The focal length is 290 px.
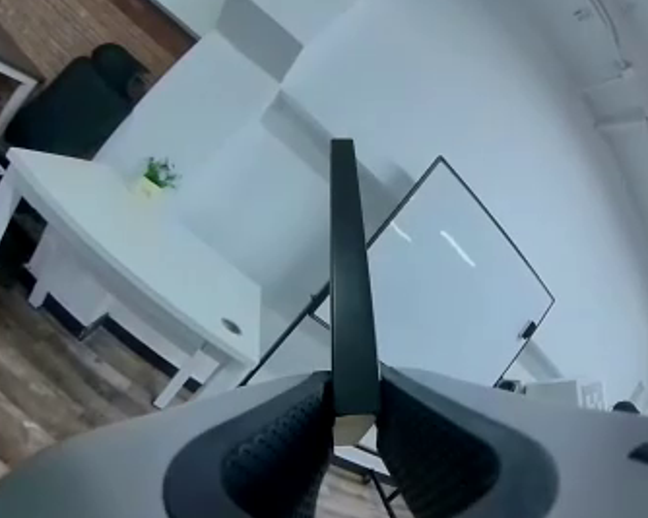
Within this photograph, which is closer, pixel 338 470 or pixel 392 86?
pixel 392 86

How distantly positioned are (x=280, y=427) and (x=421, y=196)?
121.7 centimetres

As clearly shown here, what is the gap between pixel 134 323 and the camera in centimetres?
135.2

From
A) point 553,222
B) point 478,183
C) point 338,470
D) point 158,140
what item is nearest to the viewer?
point 158,140

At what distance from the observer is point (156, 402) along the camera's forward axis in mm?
1181

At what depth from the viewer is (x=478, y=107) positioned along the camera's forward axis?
4.287 ft

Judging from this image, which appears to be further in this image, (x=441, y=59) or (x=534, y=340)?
(x=534, y=340)

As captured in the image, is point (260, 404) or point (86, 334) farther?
point (86, 334)

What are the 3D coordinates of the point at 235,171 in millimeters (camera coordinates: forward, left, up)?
(1312, 418, 403)

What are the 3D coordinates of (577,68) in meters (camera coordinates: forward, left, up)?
(1.292, -1.673, 1.236)

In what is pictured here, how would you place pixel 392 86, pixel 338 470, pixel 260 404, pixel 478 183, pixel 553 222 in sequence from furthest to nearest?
pixel 338 470 > pixel 553 222 > pixel 478 183 > pixel 392 86 > pixel 260 404

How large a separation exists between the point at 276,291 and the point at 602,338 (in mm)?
2662

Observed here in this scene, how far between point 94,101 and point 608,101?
2.961m

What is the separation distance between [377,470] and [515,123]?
238.7 centimetres

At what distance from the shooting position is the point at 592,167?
152.9cm

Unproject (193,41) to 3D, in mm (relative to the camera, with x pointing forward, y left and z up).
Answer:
(1144, 658, 1033)

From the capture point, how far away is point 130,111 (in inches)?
40.40

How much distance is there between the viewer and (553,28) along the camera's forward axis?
3.903ft

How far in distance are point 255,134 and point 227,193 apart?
30.4 cm

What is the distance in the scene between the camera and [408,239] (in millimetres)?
1201

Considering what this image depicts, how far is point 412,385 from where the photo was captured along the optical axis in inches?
3.55

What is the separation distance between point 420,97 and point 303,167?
67.0cm

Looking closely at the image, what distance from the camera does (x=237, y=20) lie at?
949 mm
